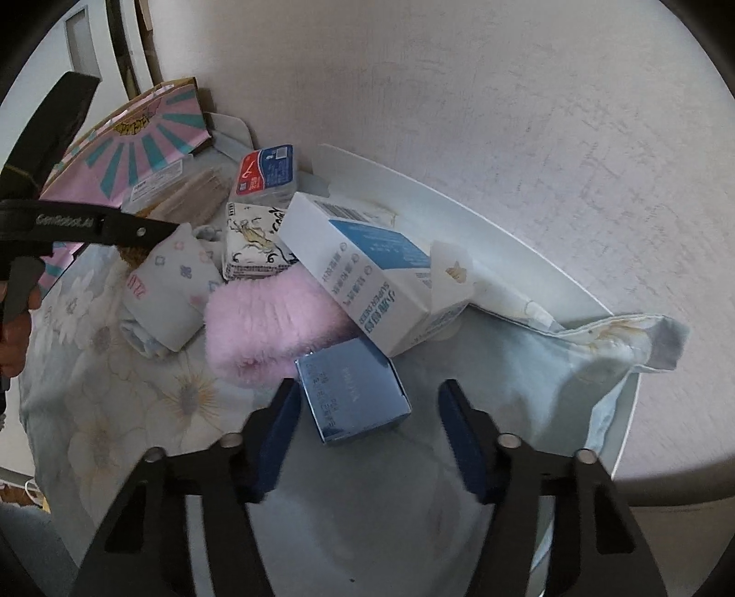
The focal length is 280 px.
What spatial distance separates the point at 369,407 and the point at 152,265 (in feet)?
0.454

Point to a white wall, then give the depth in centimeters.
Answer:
[460, 91], 8.4 centimeters

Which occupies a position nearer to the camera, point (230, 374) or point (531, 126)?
point (531, 126)

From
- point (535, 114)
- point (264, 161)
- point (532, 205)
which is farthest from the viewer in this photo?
point (264, 161)

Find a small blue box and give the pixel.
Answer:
(351, 395)

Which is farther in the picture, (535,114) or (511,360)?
(511,360)

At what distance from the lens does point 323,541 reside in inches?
3.38

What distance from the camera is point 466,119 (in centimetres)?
9.3

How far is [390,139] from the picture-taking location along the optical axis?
125 mm

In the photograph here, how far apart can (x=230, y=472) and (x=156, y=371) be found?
9.6cm

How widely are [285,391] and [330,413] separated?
0.062 feet

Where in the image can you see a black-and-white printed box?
[252, 243]

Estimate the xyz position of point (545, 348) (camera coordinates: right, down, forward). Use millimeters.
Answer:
(92, 23, 127)

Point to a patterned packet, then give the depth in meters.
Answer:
[170,290], 0.125 meters

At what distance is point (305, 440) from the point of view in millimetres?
112

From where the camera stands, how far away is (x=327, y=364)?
0.364ft

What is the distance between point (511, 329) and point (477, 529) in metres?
0.101

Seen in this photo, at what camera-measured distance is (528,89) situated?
66 millimetres

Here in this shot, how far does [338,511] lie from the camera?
0.094 m

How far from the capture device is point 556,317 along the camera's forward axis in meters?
0.125

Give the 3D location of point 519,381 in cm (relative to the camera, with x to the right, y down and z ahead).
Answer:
(7.2, 3.7, 12.0)
